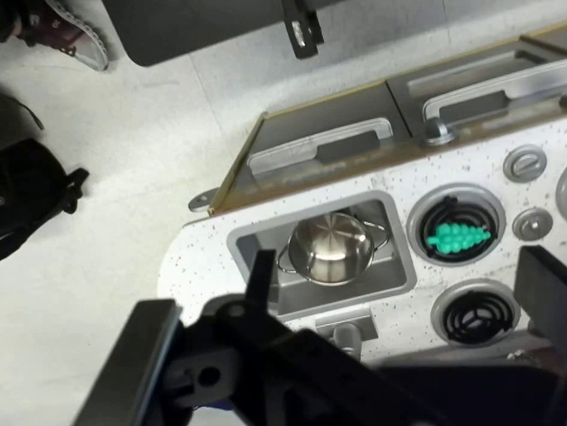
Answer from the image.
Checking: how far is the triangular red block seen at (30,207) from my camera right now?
There isn't a triangular red block in this view.
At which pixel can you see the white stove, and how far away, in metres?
(413,321), 0.712 meters
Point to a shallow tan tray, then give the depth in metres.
No shallow tan tray in view, so I can't say.
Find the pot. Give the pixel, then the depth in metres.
(331,248), 0.680 meters
